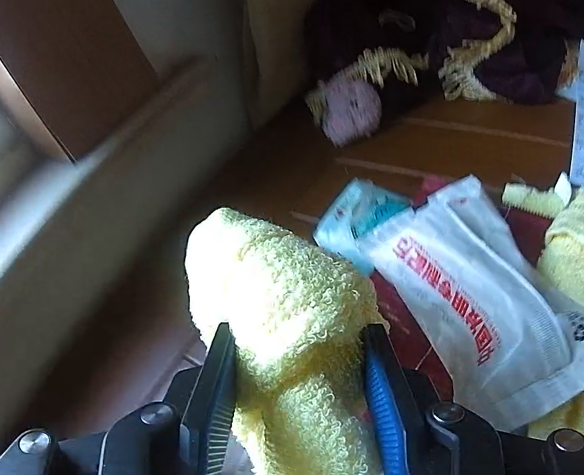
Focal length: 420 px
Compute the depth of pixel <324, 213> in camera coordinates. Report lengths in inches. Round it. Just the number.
12
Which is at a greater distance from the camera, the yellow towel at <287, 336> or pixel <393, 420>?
yellow towel at <287, 336>
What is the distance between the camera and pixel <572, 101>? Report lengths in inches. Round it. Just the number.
11
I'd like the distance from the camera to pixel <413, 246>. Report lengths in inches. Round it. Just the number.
7
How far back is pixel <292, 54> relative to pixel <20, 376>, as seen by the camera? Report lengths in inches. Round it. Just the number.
4
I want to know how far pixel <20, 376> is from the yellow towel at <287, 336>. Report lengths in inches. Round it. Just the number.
11
